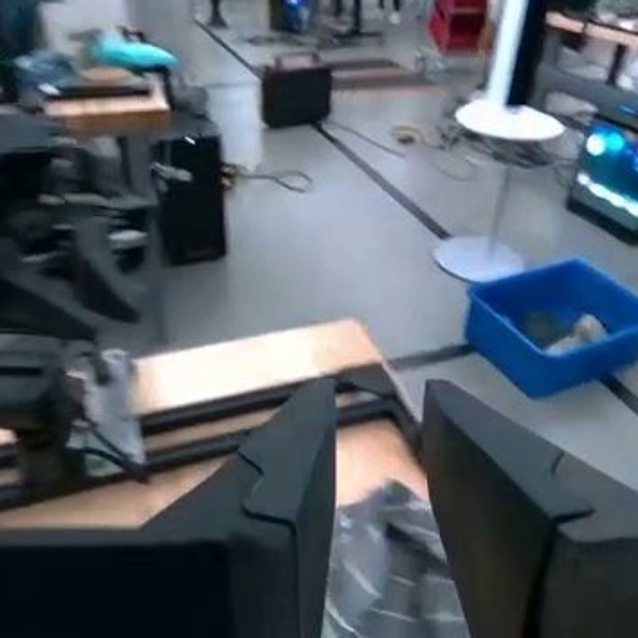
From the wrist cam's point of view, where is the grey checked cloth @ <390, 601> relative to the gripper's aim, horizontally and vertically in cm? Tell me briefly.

Approximately 4.4 cm right and 32.5 cm down.

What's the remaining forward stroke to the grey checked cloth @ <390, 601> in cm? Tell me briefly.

25.8 cm along the approach axis.

